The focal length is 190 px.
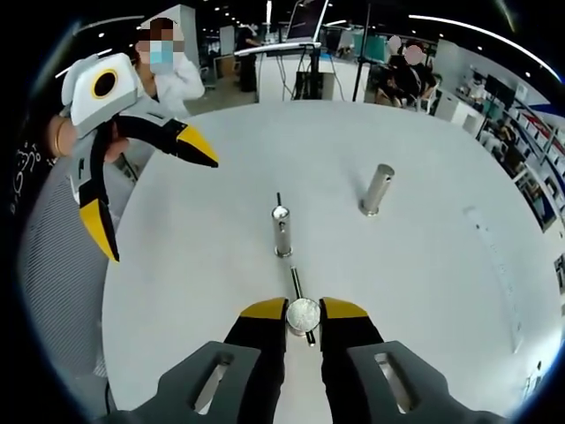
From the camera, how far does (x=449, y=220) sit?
0.21 m

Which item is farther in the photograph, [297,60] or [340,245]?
[297,60]

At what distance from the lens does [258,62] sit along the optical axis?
133.9cm

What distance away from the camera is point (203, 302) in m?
0.15

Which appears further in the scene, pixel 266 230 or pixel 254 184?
pixel 254 184

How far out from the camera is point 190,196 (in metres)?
0.23

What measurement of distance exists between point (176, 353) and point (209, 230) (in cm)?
14.5

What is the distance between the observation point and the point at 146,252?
17.8cm

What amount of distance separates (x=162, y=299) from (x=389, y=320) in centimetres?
23.0

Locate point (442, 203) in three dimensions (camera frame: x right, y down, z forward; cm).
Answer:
(24.4, -2.0, 23.6)

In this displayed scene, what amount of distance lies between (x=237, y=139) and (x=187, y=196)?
15.4 centimetres

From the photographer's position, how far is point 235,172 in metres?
0.26

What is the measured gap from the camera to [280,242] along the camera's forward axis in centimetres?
16.3

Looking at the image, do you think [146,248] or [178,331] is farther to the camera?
[146,248]

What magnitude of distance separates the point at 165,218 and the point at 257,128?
0.25 m

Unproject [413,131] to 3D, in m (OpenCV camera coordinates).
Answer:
(0.325, -0.230, 0.395)

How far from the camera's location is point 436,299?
0.488 feet
